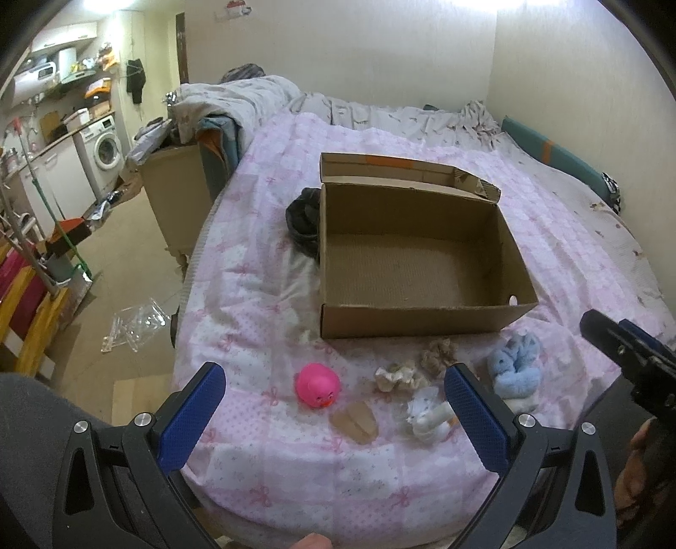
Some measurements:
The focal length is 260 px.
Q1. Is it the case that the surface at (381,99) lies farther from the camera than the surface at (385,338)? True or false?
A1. True.

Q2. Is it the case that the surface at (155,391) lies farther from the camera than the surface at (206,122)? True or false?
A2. True.

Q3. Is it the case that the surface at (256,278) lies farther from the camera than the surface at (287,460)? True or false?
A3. True.

